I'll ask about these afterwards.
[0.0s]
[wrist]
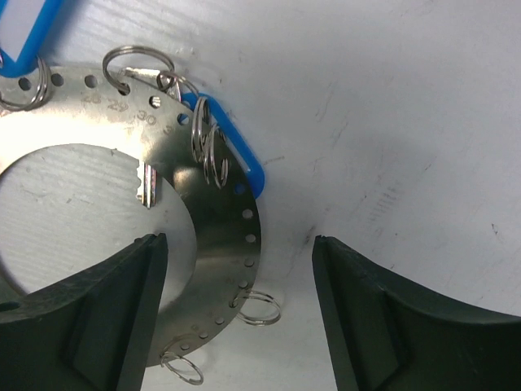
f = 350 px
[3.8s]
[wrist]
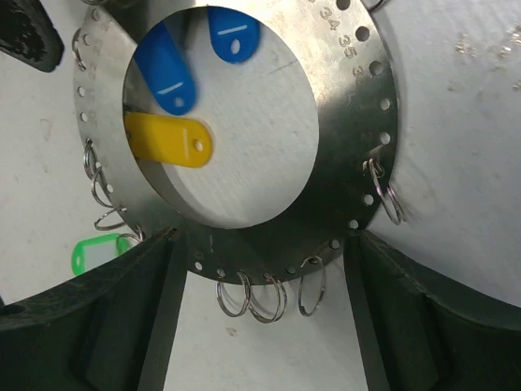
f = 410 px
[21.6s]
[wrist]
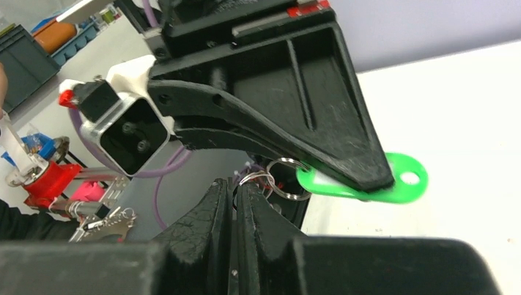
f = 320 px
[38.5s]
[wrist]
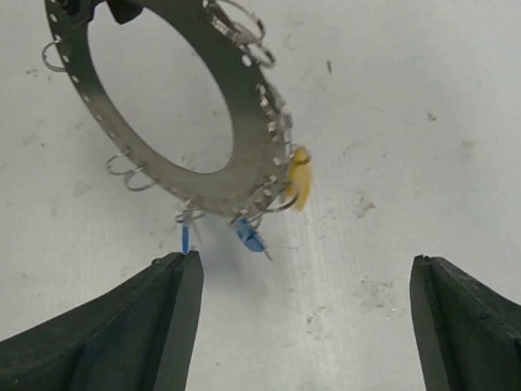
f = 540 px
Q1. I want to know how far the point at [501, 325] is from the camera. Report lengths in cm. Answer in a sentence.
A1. The z-distance from the camera to the point at [501, 325] is 8.8 centimetres.

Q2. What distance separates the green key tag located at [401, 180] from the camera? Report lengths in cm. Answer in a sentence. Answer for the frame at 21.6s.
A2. The green key tag located at [401, 180] is at a depth of 12.1 centimetres.

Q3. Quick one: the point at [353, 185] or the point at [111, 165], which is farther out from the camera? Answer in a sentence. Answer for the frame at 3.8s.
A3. Between the point at [353, 185] and the point at [111, 165], the one that lies farther from the camera is the point at [111, 165].

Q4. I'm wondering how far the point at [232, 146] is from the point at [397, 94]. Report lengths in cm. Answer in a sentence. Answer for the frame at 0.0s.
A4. The actual distance between the point at [397, 94] and the point at [232, 146] is close to 6.6 centimetres.

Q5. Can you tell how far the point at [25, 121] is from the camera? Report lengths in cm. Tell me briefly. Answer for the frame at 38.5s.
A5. The point at [25, 121] sits 42.9 centimetres from the camera.

